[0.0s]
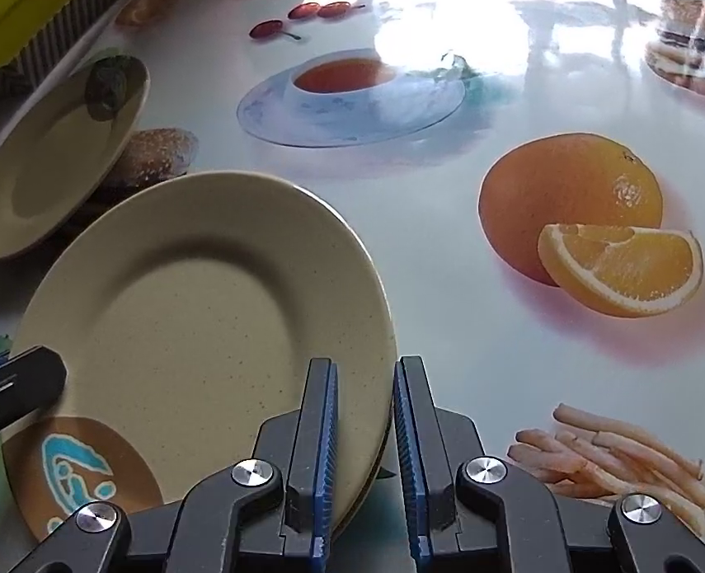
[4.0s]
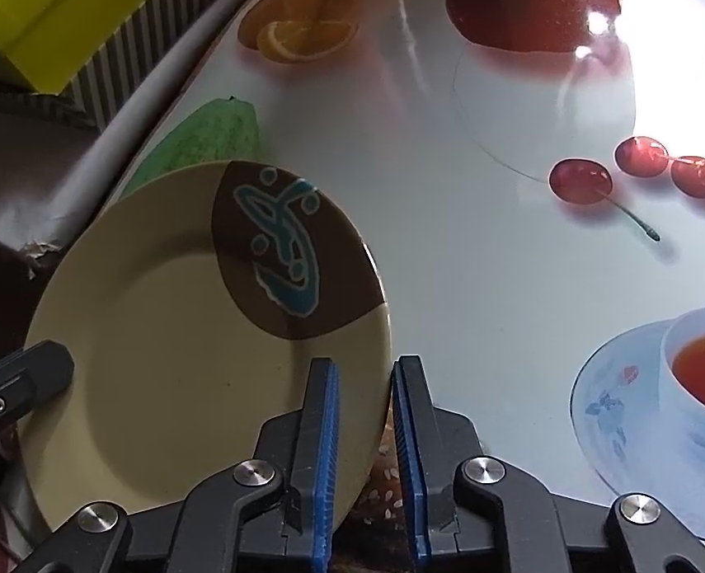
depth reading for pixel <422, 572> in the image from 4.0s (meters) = 0.070
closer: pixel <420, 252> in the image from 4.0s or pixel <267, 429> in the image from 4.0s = pixel <267, 429> in the image from 4.0s
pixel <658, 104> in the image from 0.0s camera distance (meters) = 0.163
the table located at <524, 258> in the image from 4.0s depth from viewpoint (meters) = 0.144
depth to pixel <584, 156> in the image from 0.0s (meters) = 0.163
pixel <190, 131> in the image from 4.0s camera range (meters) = 0.216
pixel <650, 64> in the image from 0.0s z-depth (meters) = 0.173
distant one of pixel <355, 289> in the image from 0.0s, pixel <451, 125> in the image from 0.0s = pixel <451, 125> in the image from 0.0s
